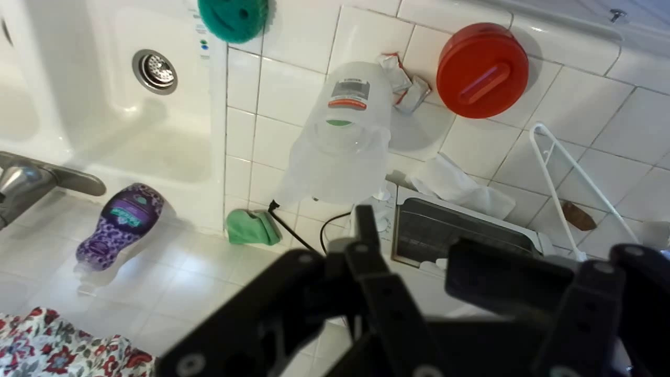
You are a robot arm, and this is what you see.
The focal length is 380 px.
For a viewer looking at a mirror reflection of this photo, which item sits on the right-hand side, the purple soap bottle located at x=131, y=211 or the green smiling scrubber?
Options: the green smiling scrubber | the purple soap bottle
the purple soap bottle

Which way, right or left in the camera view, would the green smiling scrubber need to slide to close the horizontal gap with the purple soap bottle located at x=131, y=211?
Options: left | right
left

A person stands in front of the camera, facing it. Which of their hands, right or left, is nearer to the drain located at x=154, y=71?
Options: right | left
right

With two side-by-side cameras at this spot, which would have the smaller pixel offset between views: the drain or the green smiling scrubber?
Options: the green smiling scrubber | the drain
the drain

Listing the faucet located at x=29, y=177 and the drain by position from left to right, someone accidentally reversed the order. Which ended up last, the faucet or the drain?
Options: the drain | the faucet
the faucet

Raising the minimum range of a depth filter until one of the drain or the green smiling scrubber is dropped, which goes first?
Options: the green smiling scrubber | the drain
the green smiling scrubber

